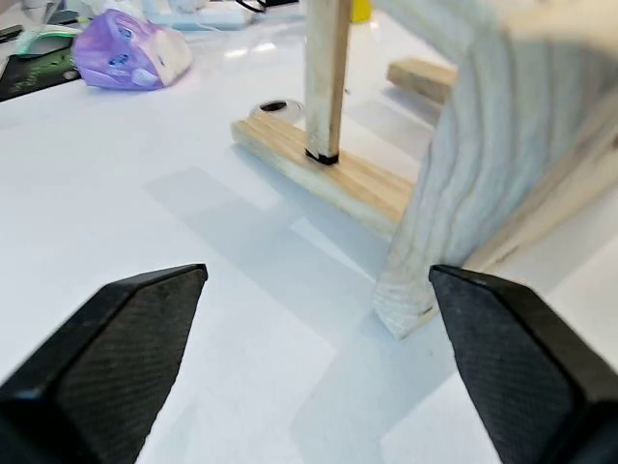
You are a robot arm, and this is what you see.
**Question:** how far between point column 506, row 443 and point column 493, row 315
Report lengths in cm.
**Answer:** Close to 3 cm.

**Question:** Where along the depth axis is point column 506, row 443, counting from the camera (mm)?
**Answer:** Looks like 61 mm.

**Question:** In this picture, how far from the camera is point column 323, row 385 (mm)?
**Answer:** It's about 138 mm away.

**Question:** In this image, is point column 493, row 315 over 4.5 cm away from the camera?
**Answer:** Yes

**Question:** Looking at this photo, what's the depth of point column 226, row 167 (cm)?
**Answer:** Point column 226, row 167 sits about 26 cm away.

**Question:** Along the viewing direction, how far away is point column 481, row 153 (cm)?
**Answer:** Looks like 8 cm.

